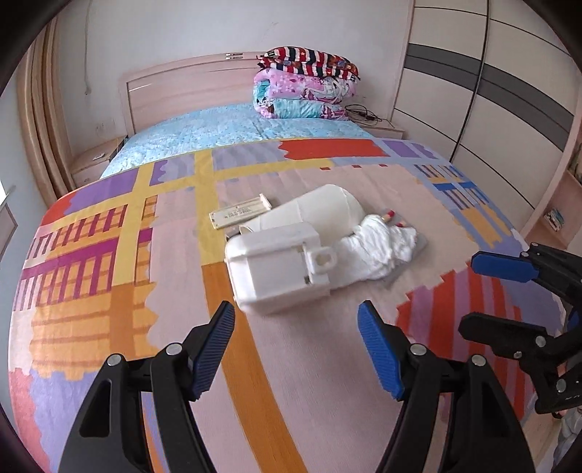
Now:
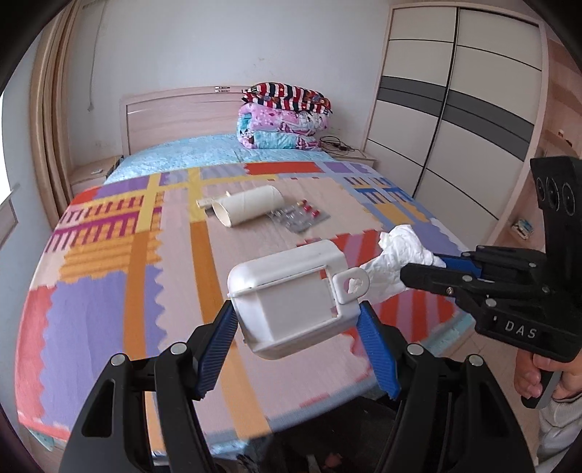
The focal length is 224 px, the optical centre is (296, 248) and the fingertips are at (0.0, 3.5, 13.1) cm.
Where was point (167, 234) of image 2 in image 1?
[163, 292]
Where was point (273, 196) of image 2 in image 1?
[349, 208]
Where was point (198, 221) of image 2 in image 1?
[217, 261]
